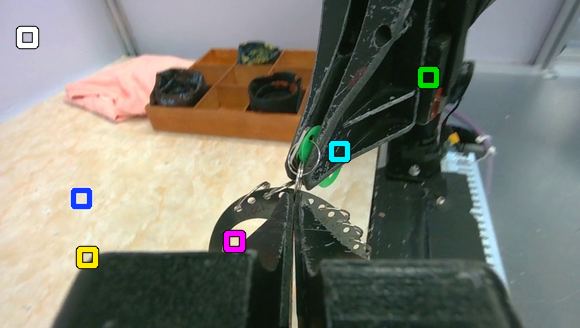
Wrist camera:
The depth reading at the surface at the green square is 16 cm.
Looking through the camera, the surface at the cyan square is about 16 cm away.
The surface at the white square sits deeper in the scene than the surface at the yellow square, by 28 cm.
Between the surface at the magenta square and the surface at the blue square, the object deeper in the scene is the surface at the blue square.
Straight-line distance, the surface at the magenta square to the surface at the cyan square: 22 cm.
